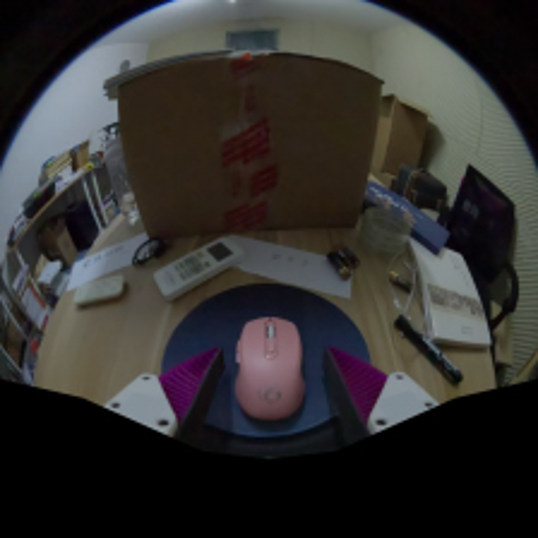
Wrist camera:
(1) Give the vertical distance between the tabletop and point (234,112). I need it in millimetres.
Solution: 212
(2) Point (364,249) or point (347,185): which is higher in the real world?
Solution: point (347,185)
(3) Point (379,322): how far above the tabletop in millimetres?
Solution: 0
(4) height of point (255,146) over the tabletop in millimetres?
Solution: 158
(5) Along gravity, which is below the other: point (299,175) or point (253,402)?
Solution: point (253,402)
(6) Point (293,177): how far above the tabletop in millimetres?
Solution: 105
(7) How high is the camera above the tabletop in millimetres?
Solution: 219
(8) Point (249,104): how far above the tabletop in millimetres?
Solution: 225
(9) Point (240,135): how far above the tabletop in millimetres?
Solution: 176
